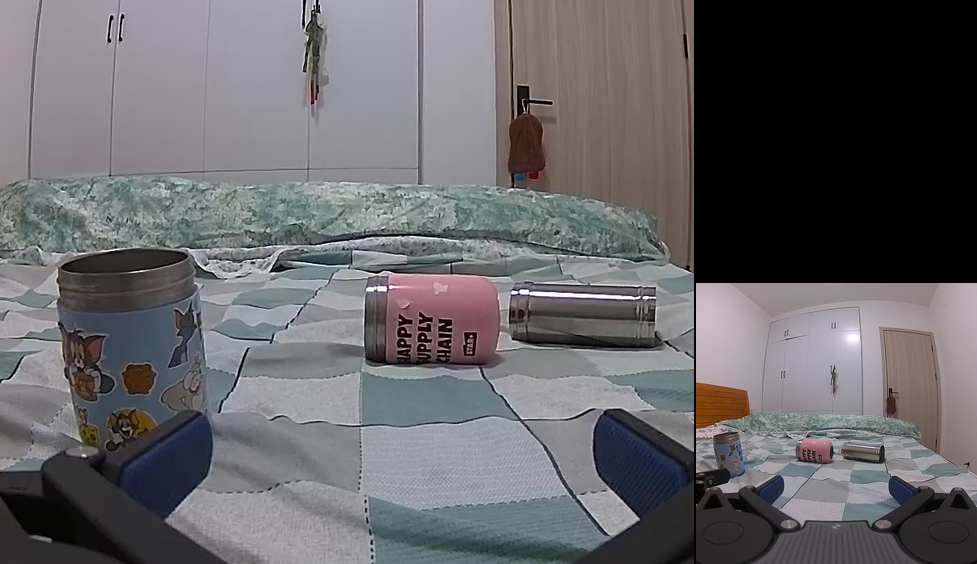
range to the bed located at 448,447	32.4 cm
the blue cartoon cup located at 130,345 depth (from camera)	28.4 cm
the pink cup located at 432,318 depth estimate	49.8 cm
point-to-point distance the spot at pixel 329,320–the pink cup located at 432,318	20.2 cm
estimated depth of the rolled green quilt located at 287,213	119.4 cm
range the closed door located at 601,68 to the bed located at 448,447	231.9 cm
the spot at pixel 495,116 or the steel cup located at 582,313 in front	The steel cup located at 582,313
